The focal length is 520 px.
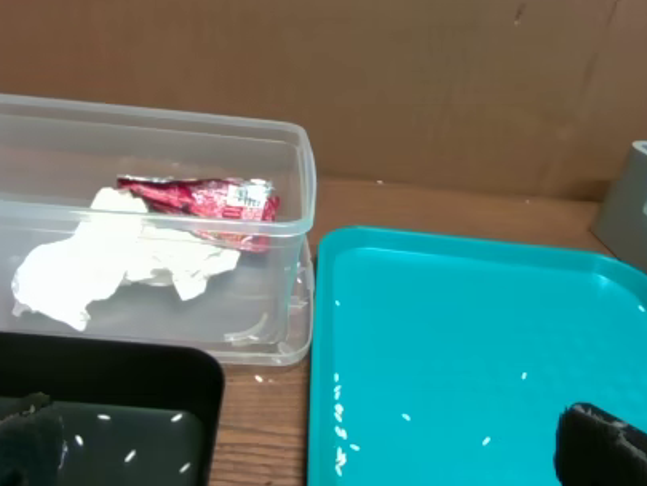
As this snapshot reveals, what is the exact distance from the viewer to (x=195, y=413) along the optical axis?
29.3 centimetres

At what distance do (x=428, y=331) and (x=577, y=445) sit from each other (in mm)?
300

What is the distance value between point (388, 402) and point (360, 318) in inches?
3.15

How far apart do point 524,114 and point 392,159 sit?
158 millimetres

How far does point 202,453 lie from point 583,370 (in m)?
0.27

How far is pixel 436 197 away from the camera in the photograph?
1.999 ft

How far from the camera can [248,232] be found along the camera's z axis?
283mm

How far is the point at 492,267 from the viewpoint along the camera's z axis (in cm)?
47.9

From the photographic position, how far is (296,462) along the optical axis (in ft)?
0.92

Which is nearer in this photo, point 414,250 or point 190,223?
point 190,223

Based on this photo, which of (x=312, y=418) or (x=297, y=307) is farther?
(x=297, y=307)

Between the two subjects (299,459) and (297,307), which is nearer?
(299,459)

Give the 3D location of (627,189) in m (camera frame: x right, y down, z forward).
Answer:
(0.314, -0.055, 0.541)

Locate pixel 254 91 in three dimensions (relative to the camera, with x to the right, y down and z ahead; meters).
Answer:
(-0.076, -0.167, 0.570)

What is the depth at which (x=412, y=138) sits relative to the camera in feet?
1.99

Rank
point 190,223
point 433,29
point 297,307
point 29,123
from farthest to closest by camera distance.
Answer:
point 433,29
point 29,123
point 297,307
point 190,223

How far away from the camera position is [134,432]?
11.00 inches

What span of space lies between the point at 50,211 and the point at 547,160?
1.812ft

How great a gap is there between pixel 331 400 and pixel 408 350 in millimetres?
77

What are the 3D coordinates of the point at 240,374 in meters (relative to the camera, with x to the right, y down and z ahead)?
(-0.053, 0.084, 0.330)

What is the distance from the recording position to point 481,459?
294 mm

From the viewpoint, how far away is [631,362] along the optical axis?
1.275 ft

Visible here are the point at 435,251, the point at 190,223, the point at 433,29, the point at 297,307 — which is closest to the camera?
the point at 190,223
